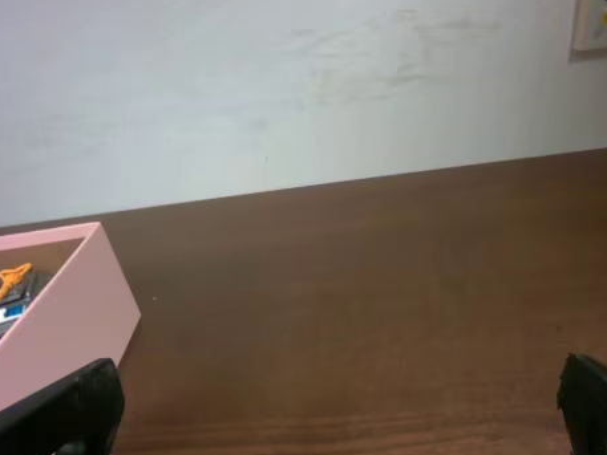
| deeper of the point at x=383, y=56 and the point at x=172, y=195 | the point at x=172, y=195 |
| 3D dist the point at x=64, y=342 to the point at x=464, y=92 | 0.53 m |
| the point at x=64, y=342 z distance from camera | 0.31 m |
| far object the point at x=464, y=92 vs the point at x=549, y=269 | the point at x=464, y=92 |
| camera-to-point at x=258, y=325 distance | 0.38 m |
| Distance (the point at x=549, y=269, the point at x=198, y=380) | 0.32 m |
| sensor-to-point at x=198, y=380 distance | 0.34 m |
